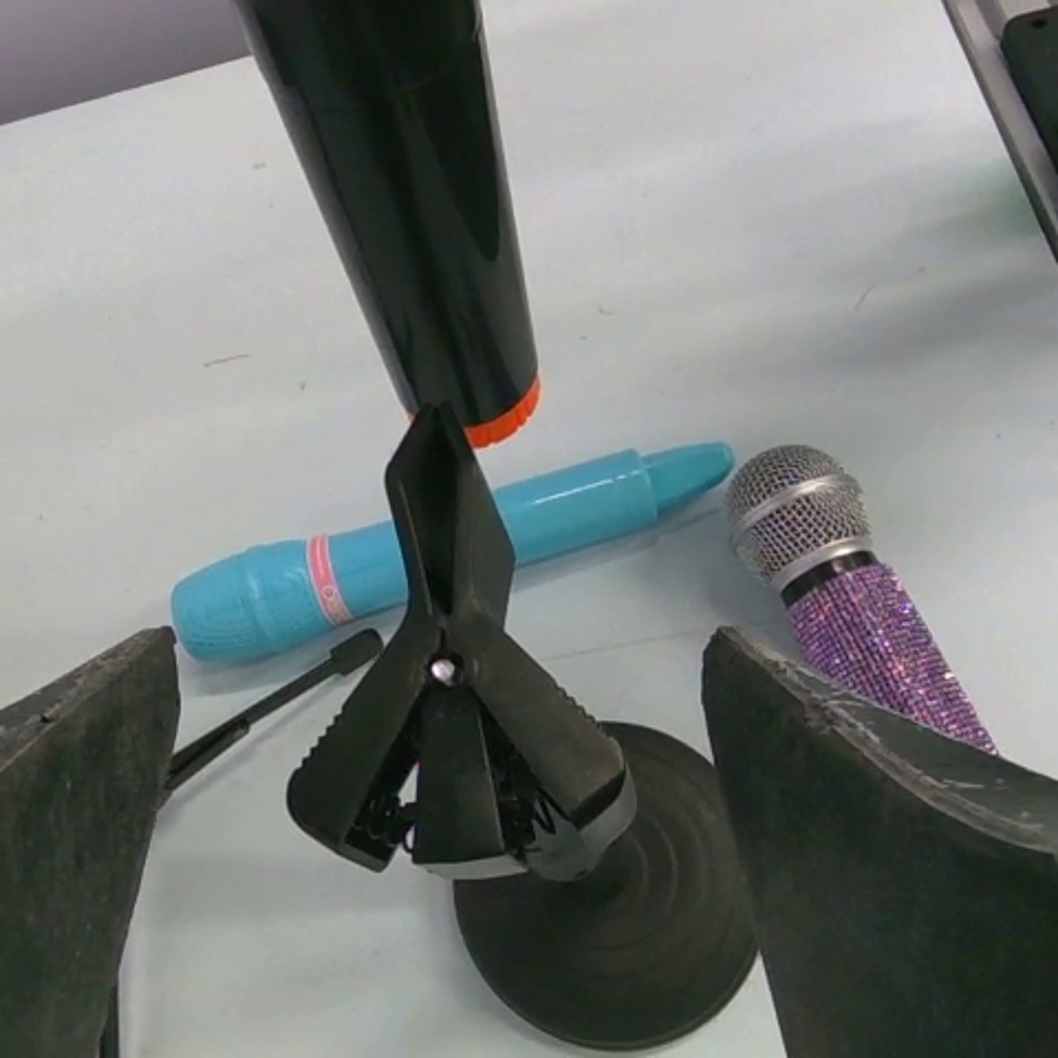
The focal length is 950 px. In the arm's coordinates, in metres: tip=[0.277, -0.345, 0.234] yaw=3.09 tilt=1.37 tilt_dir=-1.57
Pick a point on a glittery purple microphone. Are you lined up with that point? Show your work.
Glittery purple microphone: pixel (796, 501)
Where the gripper would land if it went straight down: (441, 653)
Error right in the picture ~ 0.080 m
Error up in the picture ~ 0.113 m
Picture right, in the arm's axes = (cos(yaw), sin(yaw)) = (cos(3.09), sin(3.09)) = (-0.999, 0.052)
Picture up, in the arm's axes = (-sin(yaw), cos(yaw)) = (-0.052, -0.999)
Move = error right * picture right + error up * picture up = 0.080 * (-0.999, 0.052) + 0.113 * (-0.052, -0.999) = (-0.086, -0.109) m
Goal = tip + move = (0.277, -0.345) + (-0.086, -0.109) = (0.191, -0.454) m
Length of the move = sqrt((-0.086)**2 + (-0.109)**2) = 0.139 m
Lined up (within 0.02 m)? 0.139 >= 0.02, so no
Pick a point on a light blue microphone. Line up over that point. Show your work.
Light blue microphone: pixel (258, 605)
Where the gripper would land if it went straight down: (441, 653)
Error right in the picture ~ -0.127 m
Error up in the picture ~ 0.100 m
Picture right, in the arm's axes = (cos(yaw), sin(yaw)) = (cos(3.09), sin(3.09)) = (-0.999, 0.052)
Picture up, in the arm's axes = (-sin(yaw), cos(yaw)) = (-0.052, -0.999)
Move = error right * picture right + error up * picture up = -0.127 * (-0.999, 0.052) + 0.100 * (-0.052, -0.999) = (0.122, -0.107) m
Goal = tip + move = (0.277, -0.345) + (0.122, -0.107) = (0.399, -0.452) m
Length of the move = sqrt(0.122**2 + (-0.107)**2) = 0.162 m
Lined up before moving (within 0.02 m)? 0.162 >= 0.02, so no
